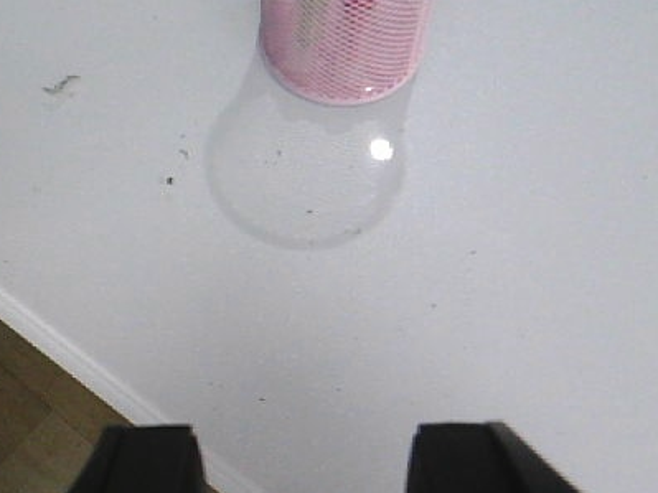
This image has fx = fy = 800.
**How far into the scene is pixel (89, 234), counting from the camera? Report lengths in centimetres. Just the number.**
34.7

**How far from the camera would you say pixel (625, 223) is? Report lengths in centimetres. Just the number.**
36.0

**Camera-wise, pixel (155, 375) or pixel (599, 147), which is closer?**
pixel (155, 375)

